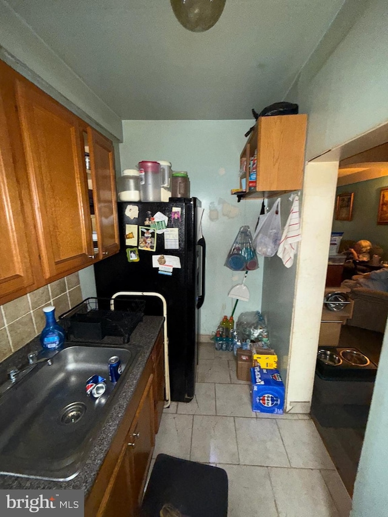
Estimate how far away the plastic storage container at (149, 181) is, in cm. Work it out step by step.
Opposite edges: (148, 160), (152, 202)
Physical span ≈ 31.7 cm
Span in pixels = √((152 − 148)² + (202 − 160)²) = 42 px
Focal length ≈ 210 px
Depth = focal length × physical span ÷ span in pixels = 210 × 31.7 ÷ 42 = 158.5 cm
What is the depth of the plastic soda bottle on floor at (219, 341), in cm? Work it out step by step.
Opposite edges: (219, 330), (217, 350)
Physical span ≈ 23.9 cm
Span in pixels = √((219 − 217)² + (350 − 330)²) = 20 px
Depth = focal length × physical span ÷ span in pixels = 210 × 23.9 ÷ 20 = 250.9 cm
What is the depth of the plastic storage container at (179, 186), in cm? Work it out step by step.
Opposite edges: (180, 171), (180, 198)
Physical span ≈ 22.6 cm
Span in pixels = 198 − 171 = 27 px
Depth = focal length × physical span ÷ span in pixels = 210 × 22.6 ÷ 27 = 175.8 cm
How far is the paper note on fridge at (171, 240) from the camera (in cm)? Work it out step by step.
Opposite edges: (171, 227), (171, 249)
Physical span ≈ 15.7 cm
Span in pixels = 249 − 227 = 22 px
Depth = focal length × physical span ÷ span in pixels = 210 × 15.7 ÷ 22 = 149.9 cm
